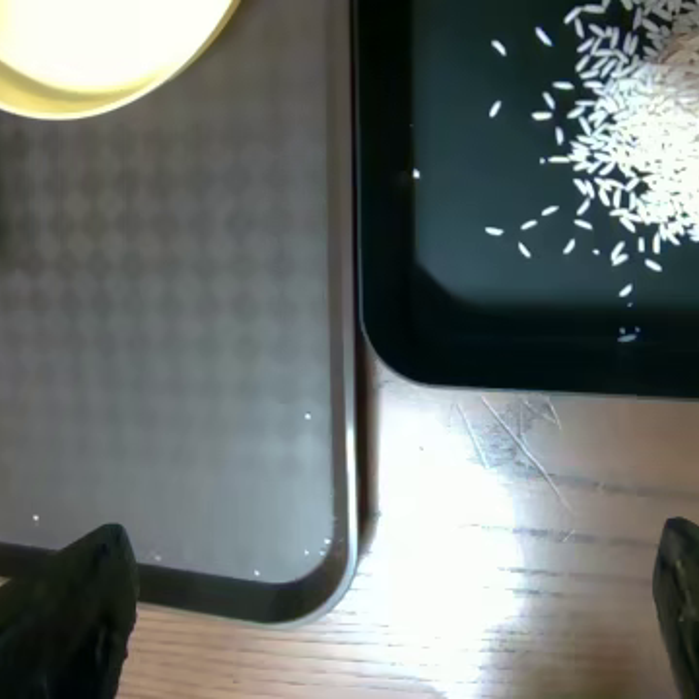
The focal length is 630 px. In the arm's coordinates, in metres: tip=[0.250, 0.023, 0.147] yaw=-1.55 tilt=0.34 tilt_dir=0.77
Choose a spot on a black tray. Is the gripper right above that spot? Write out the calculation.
Black tray: at (486, 319)
Where the gripper would land: (471, 387)
Offset right in the picture ≈ 0.000 m
Offset up in the picture ≈ 0.019 m
Picture right, in the arm's axes = (cos(yaw), sin(yaw)) = (cos(-1.55), sin(-1.55)) = (0.021, -1.000)
Picture up, in the arm's axes = (-sin(yaw), cos(yaw)) = (1.000, 0.021)
Move = offset right × picture right + offset up × picture up = 0.000 × (0.021, -1.000) + 0.019 × (1.000, 0.021) = (0.019, 0.000) m
Goal = tip + move = (0.250, 0.023) + (0.019, 0.000) = (0.269, 0.023) m
Length of the move = √(0.019² + 0.000²) = 0.019 m
Lined up (within 0.02 m)? 0.019 < 0.02, so yes
